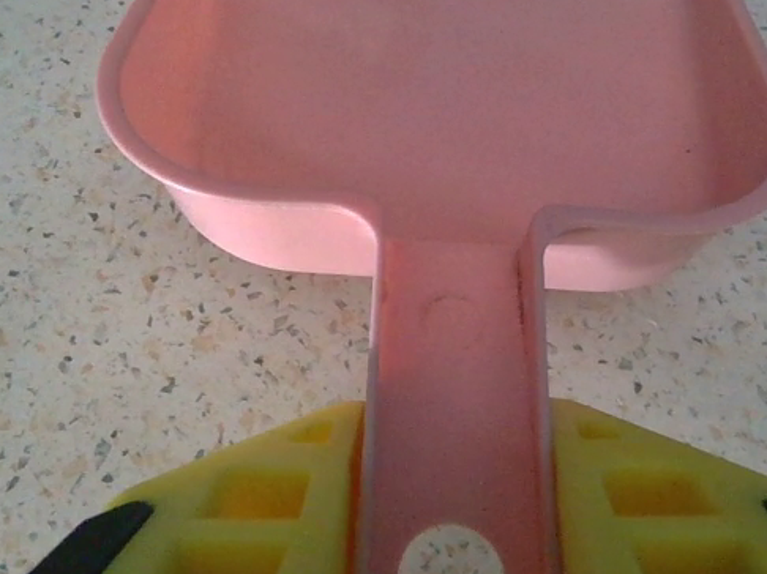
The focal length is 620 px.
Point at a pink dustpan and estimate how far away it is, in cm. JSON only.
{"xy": [442, 95], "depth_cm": 15.6}
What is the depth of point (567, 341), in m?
0.144
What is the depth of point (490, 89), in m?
0.158
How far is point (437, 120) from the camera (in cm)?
15.3
